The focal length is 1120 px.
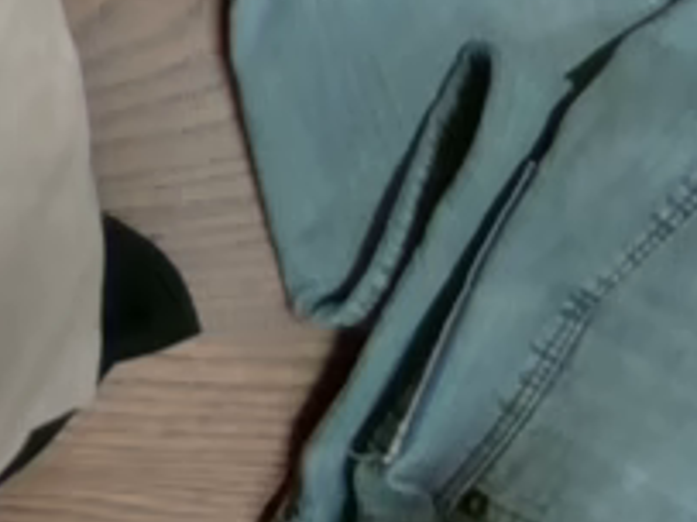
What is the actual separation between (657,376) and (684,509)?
0.053 metres

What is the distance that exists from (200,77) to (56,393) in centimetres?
11.7

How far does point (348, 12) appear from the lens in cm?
39.0

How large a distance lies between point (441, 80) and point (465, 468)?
0.456 feet

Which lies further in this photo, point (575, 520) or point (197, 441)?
point (575, 520)

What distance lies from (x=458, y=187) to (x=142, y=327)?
0.122 meters

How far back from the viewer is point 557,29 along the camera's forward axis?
1.353 feet

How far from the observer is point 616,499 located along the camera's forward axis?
1.444ft

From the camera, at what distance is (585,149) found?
1.377ft

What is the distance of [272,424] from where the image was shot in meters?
0.400

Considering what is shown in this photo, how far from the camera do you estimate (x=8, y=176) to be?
32.2 centimetres

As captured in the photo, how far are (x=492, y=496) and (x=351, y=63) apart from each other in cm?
16.4

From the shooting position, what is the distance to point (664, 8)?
1.388ft

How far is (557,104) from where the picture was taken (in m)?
0.416

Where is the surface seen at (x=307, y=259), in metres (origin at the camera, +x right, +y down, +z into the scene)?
(-0.016, -0.001, 0.396)

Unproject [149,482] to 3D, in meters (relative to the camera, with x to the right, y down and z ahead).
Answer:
(-0.071, 0.077, 0.390)

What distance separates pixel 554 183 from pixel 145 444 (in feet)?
0.569

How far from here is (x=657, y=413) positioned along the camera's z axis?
441mm

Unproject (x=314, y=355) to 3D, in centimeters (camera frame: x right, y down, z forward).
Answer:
(-1.4, 3.3, 40.1)
